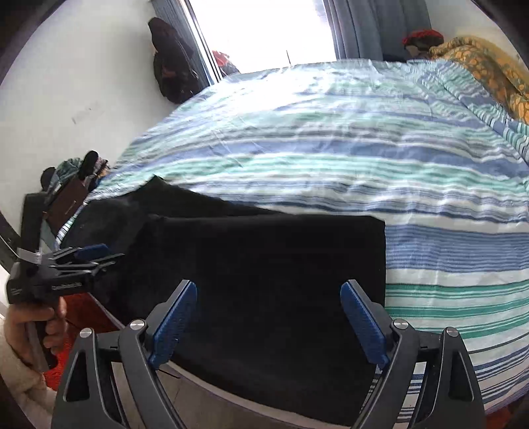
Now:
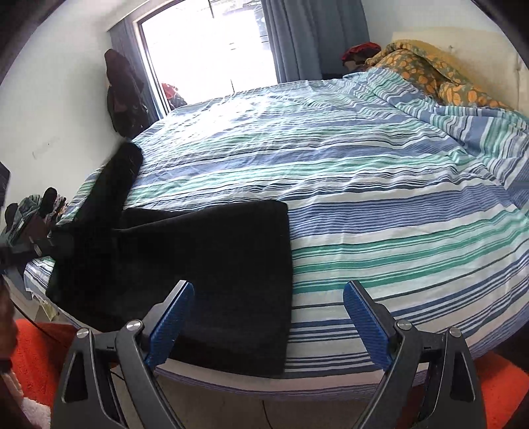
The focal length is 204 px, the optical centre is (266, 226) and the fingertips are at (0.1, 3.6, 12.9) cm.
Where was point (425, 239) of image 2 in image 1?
[502, 291]
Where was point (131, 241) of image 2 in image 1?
[179, 232]
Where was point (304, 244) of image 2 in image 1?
[399, 278]
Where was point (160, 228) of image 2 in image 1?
[220, 227]
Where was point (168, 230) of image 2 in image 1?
[231, 230]
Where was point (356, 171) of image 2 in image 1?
[446, 186]
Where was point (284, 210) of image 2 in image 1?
[381, 230]
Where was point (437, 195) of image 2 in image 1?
[516, 236]
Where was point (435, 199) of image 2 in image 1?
[514, 241]
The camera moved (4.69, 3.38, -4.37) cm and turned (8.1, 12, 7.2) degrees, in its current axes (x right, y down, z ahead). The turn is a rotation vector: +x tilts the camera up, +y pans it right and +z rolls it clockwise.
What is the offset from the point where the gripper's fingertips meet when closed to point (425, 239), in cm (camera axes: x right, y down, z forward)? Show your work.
In image 1: (502, 291)
Lens distortion: too large to triangulate
Depth ≈ 16.0 cm
Right of the camera ≈ 16.1 cm
Down from the camera ≈ 1.3 cm
From the fingertips = (right, down, depth) − fingertips = (16.1, 1.3, 16.0) − (0.1, 3.6, 12.9) = (16.0, -2.3, 3.1) cm
Between the fingers? no
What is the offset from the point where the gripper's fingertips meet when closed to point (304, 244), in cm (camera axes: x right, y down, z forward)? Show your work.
In image 1: (399, 278)
Lens distortion: too large to triangulate
Depth ≈ 19.4 cm
Right of the camera = (x − centre x) × depth ÷ focal length = (304 − 266) × 19.4 ÷ 204 = 3.6 cm
Down from the camera = (y − centre y) × depth ÷ focal length = (244 − 226) × 19.4 ÷ 204 = 1.7 cm
From the fingertips = (right, down, depth) − fingertips = (3.6, 1.7, 19.4) − (0.1, 3.6, 12.9) = (3.5, -1.9, 6.5) cm
Between the fingers? no
